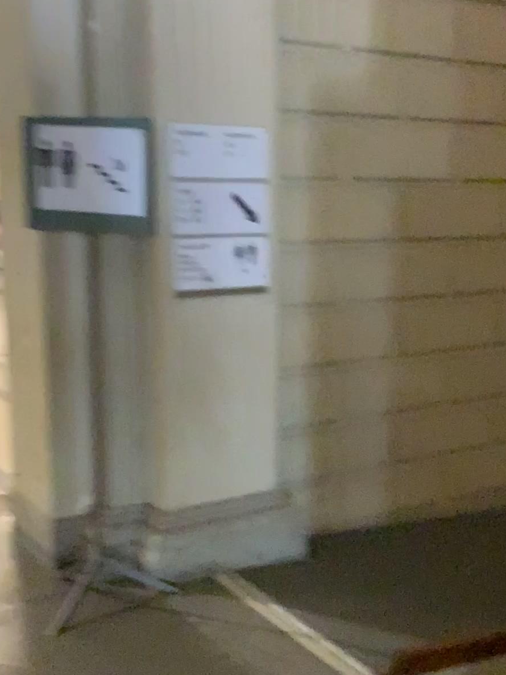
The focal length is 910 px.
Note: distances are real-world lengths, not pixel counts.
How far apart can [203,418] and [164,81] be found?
1.35 metres

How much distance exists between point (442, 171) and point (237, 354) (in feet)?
4.86

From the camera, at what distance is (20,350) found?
4020 mm

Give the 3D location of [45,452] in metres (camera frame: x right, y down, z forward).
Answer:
(-0.89, 0.50, 3.97)

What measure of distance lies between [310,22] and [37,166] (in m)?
1.39

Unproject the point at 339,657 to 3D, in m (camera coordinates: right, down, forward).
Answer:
(0.29, 1.09, 3.06)

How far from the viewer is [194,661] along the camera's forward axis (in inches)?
120

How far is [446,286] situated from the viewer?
4.59 m

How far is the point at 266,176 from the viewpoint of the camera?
3.84 m

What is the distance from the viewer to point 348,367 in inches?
170

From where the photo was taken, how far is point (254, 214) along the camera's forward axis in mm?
3763

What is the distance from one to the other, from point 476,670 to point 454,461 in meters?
1.62

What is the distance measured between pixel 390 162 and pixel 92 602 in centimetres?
237

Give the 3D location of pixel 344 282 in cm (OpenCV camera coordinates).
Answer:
(43, -26, 425)

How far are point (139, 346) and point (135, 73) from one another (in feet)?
3.45

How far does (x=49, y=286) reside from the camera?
3824mm

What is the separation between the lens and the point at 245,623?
3.31m

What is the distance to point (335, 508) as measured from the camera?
4.37 m
